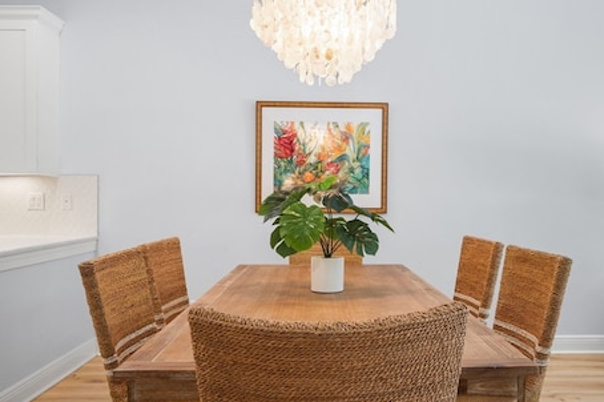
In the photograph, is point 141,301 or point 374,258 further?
point 374,258

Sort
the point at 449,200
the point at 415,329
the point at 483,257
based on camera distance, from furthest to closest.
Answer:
1. the point at 449,200
2. the point at 483,257
3. the point at 415,329

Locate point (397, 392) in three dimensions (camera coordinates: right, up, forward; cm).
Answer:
(16, -32, 87)

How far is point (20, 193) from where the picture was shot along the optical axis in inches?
146

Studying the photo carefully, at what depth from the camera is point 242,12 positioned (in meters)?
3.77

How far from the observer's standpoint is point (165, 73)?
378 cm

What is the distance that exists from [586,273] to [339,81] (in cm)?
246

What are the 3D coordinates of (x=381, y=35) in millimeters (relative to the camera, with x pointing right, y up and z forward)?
(335, 696, 2278)

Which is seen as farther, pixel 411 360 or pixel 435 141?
pixel 435 141

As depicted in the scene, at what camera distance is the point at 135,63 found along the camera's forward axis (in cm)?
379

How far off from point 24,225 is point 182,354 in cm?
292

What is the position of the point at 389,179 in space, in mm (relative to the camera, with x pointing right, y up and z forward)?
(611, 152, 3727)

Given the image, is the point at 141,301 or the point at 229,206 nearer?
the point at 141,301

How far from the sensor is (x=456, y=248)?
12.1 feet

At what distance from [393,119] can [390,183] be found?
1.45ft

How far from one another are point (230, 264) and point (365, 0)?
2.15 meters

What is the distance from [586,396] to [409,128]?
78.4 inches

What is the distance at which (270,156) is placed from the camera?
373cm

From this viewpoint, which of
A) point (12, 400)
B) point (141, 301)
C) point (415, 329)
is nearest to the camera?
point (415, 329)

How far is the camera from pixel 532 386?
1.50 metres

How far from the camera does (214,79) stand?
377 cm

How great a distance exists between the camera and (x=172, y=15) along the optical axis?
379cm

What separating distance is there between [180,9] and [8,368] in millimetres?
2480
